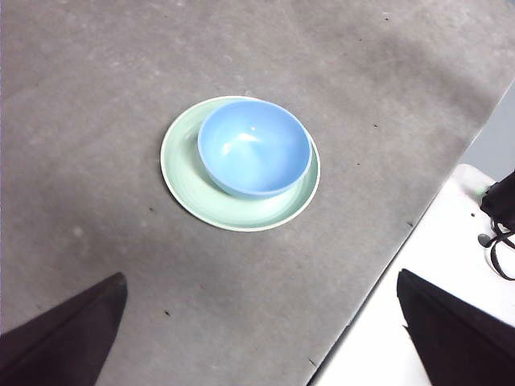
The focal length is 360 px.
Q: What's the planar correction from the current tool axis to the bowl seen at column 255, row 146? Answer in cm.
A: Left by 1.2 centimeters / down by 4.0 centimeters
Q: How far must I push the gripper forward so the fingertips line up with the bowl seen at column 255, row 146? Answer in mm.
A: 370 millimeters
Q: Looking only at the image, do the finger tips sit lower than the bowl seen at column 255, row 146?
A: Yes
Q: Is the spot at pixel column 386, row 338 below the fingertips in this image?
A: Yes
